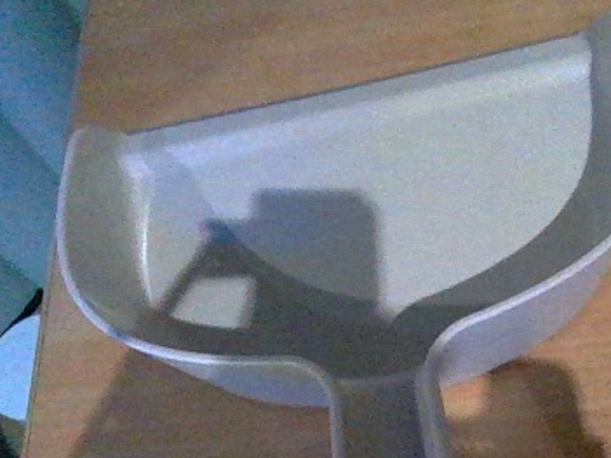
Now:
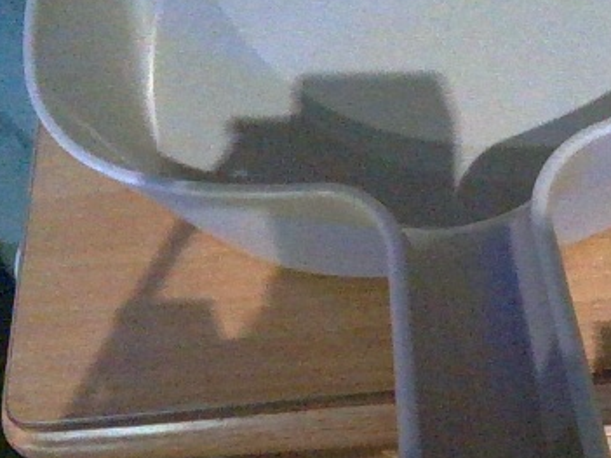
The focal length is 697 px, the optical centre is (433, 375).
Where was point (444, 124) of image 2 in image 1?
[370, 286]
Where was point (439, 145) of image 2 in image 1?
[370, 303]
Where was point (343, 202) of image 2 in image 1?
[298, 368]
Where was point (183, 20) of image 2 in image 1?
[170, 202]
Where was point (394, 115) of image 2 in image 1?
[335, 280]
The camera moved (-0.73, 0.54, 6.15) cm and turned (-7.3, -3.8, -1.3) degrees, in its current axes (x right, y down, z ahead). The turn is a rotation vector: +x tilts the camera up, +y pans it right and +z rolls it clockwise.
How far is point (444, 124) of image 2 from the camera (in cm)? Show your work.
Match in image 1: (370, 286)
Lens distortion: small
Without the rotation = (370, 286) rotated by (7.3, 3.8, 1.3) degrees = (419, 193)
Shift in y = 193 - 124 = 69 px
Pixels from centre = 193 - 375 = -182 px
Depth = (focal length × move down - pixels from centre × move ahead) / shift = (697 × 0.54 - (-182) × 6.15) / 69 = (376.38 - (-1119.3)) / 69 = 1495.68 / 69 = 21.7 cm
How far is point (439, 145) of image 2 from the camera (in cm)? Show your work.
Match in image 1: (370, 303)
Lens distortion: small
Without the rotation = (370, 303) rotated by (7.3, 3.8, 1.3) degrees = (418, 211)
Shift in y = 211 - 145 = 66 px
Pixels from centre = 211 - 375 = -164 px
Depth = (focal length × move down - pixels from centre × move ahead) / shift = (697 × 0.54 - (-164) × 6.15) / 66 = (376.38 - (-1008.6)) / 66 = 1384.98 / 66 = 21.0 cm
